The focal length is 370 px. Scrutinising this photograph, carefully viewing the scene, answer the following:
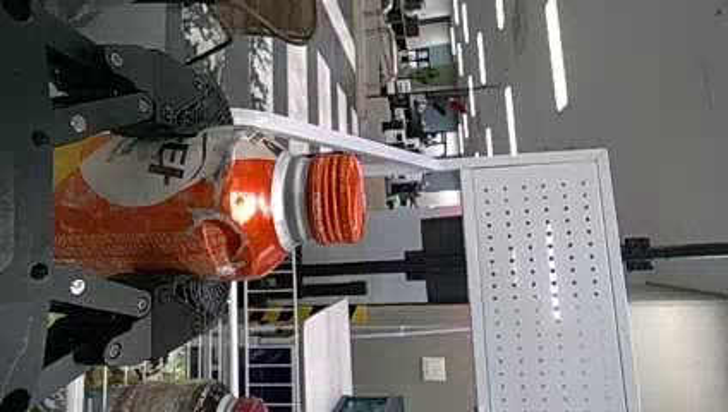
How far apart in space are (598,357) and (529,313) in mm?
96

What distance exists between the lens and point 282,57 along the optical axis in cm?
318.1

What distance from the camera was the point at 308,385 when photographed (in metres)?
1.174

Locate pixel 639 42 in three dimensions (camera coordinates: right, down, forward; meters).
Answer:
(1.967, -1.162, 2.628)

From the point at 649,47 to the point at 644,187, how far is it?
0.963 m

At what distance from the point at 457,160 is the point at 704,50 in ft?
8.127

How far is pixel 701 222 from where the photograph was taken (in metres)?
2.062

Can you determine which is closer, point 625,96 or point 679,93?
point 679,93

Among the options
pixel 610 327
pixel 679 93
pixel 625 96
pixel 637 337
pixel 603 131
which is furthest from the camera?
pixel 603 131

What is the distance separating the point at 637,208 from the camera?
8.587ft

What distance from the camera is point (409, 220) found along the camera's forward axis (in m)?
2.171

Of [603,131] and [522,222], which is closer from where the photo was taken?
[522,222]

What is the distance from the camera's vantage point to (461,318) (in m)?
2.030

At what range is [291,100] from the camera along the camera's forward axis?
10.874 ft

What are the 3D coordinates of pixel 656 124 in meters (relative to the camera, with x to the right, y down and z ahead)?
(1.944, -0.533, 2.446)

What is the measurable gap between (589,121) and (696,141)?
50.68 inches

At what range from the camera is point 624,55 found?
2808 mm
